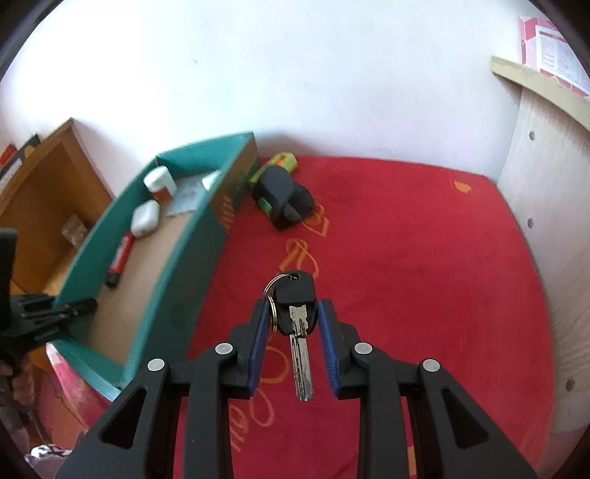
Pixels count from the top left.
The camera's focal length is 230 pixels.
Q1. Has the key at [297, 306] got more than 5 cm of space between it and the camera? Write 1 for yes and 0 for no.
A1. 1

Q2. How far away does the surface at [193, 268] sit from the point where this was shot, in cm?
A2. 18.0

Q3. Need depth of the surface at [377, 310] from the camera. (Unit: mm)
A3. 165

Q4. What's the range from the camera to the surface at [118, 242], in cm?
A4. 26.0

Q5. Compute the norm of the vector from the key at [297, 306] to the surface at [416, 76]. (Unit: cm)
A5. 29.9

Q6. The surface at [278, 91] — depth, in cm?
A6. 25.9

